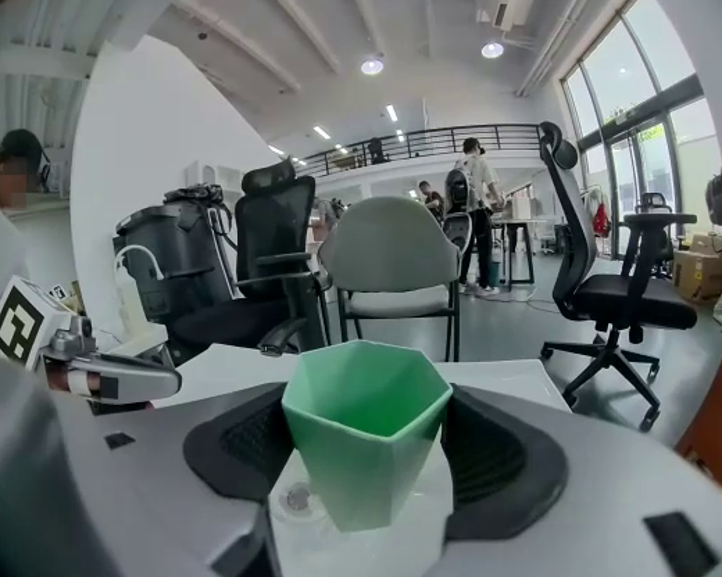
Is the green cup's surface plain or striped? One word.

Plain

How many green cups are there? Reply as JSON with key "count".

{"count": 1}

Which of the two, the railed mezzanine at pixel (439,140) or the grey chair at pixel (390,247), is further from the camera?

the railed mezzanine

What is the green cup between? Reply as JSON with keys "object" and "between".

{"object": "green cup", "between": "black gripper fingers"}

